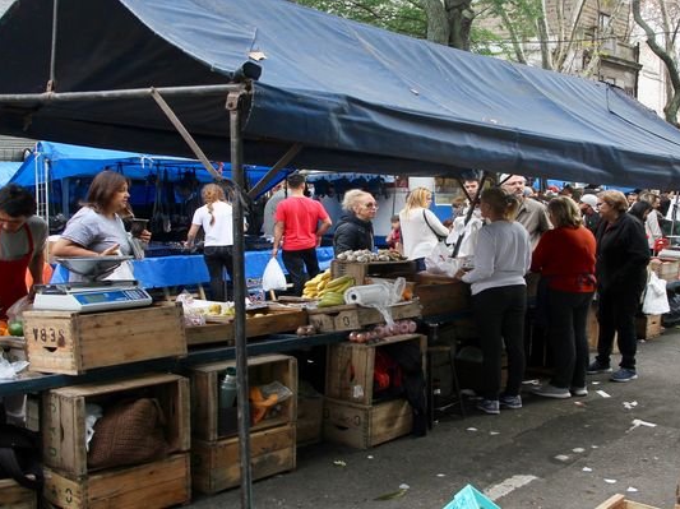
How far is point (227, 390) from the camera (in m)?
5.188
